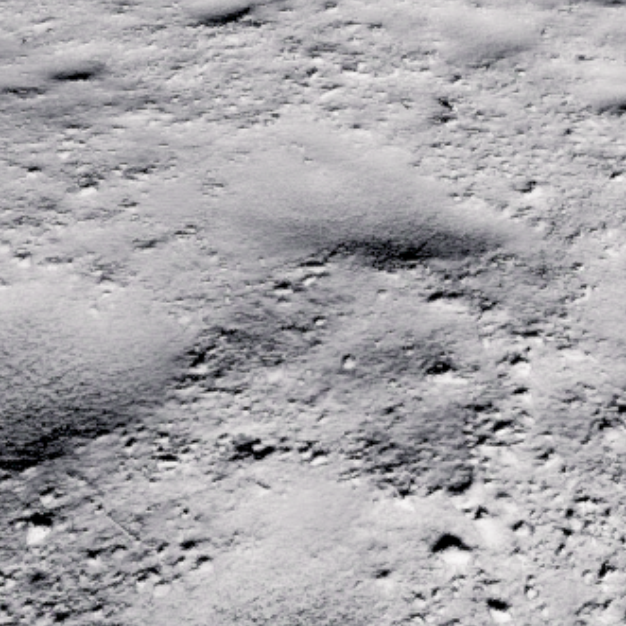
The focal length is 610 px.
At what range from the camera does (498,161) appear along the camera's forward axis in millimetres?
3481

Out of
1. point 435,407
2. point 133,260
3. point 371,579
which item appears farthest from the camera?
point 133,260

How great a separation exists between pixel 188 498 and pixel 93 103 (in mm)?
2938

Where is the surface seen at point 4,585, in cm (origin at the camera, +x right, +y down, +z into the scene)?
(-81, 72, 180)

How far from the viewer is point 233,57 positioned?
440 centimetres

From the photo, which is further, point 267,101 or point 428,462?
point 267,101

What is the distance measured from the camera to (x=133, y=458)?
2072mm

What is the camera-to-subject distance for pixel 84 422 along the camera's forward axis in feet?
7.12

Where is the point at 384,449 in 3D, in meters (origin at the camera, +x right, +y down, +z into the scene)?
(0.25, 0.46, 2.09)

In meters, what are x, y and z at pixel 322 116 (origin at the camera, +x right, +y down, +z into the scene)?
(0.07, -1.29, 3.86)

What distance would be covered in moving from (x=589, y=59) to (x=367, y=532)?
164 inches

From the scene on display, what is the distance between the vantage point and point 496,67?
170 inches

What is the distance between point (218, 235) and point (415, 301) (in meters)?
1.01

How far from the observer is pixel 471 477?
2013 mm

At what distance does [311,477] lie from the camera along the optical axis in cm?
202

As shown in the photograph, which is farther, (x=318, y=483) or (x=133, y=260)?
(x=133, y=260)

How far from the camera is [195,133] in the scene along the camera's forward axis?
145 inches

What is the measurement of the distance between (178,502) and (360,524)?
1.83ft

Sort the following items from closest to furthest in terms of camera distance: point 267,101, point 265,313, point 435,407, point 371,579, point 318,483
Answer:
point 371,579
point 318,483
point 435,407
point 265,313
point 267,101

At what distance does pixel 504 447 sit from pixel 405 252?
1115 mm

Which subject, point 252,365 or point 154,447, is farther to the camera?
point 252,365

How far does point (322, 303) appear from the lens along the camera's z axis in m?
2.61

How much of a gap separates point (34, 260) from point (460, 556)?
213cm
